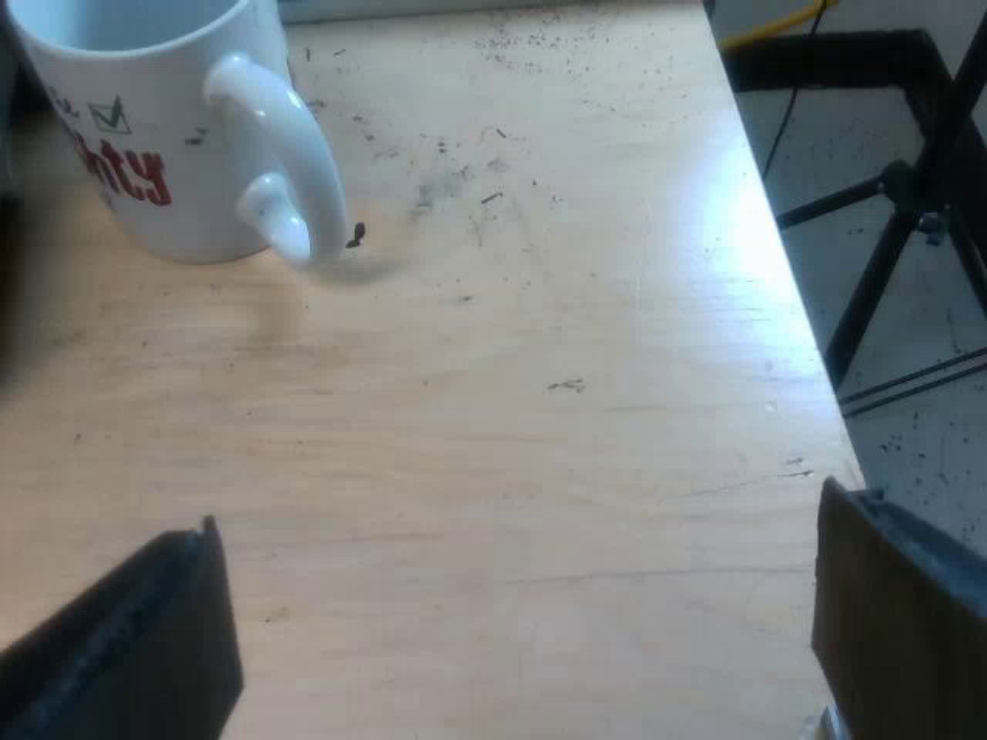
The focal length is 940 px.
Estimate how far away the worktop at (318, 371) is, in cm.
32.5
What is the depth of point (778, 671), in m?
0.269
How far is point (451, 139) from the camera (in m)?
0.391
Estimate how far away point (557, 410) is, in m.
0.318
